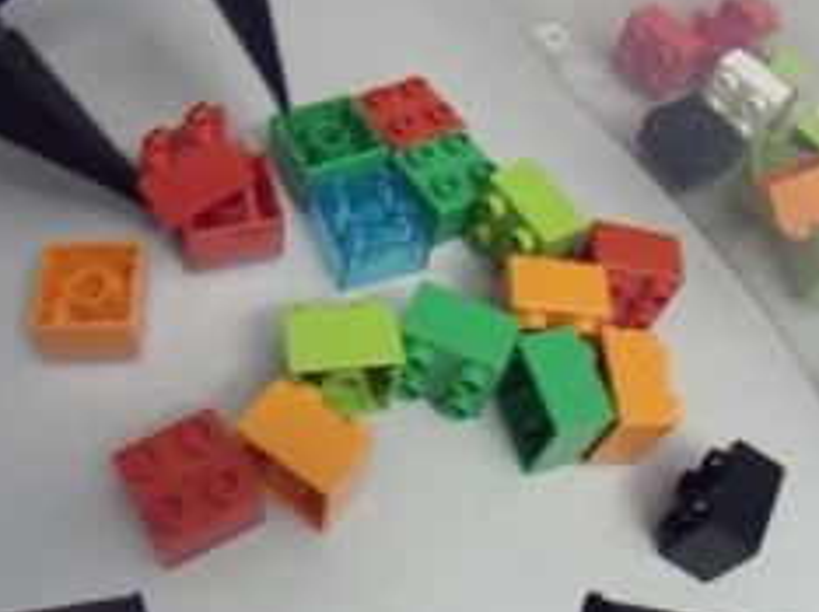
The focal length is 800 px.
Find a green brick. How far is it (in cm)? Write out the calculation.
Pixel: (456, 330)
Endpoints: (432, 400), (470, 298)
Span in the image = sqrt((470 - 432)**2 + (400 - 298)**2) = 109 px
Actual span ~ 3.3 cm
Distance from the camera = focal length * actual span / span in the image = 800 * 3.3 / 109 = 24.2 cm
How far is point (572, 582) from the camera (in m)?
0.225
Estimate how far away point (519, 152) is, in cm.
30.0
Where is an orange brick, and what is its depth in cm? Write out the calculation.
Pixel: (309, 445)
Endpoints: (248, 406), (356, 490)
Span in the image = sqrt((356 - 248)**2 + (490 - 406)**2) = 137 px
Actual span ~ 3.5 cm
Distance from the camera = focal length * actual span / span in the image = 800 * 3.5 / 137 = 20.4 cm
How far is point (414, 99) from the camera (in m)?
0.279
